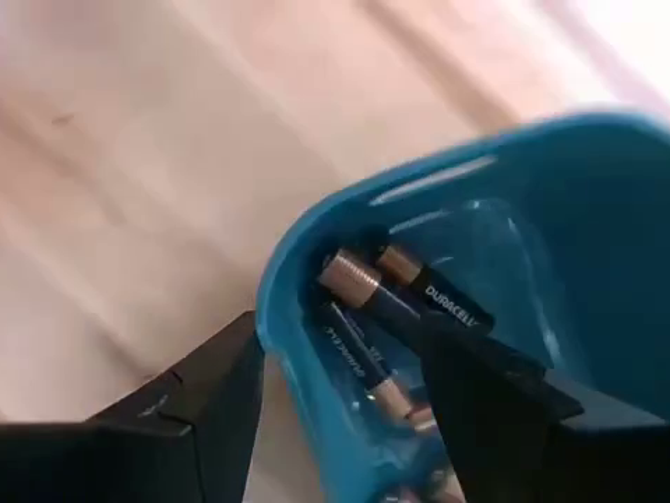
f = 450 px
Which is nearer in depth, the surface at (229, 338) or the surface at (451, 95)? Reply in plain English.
Of the surface at (229, 338) and the surface at (451, 95), the camera is closer to the surface at (229, 338).

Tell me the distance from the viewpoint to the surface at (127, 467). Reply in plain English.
Measured from the camera, the surface at (127, 467) is 4.0 cm away.

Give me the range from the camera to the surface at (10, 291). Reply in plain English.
The estimated depth of the surface at (10, 291) from the camera is 14.0 cm.

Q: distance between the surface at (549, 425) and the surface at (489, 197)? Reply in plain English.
The direct distance between the surface at (549, 425) and the surface at (489, 197) works out to 8.8 cm.

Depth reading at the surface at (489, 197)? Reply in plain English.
In camera coordinates, the surface at (489, 197) has a depth of 13.8 cm.

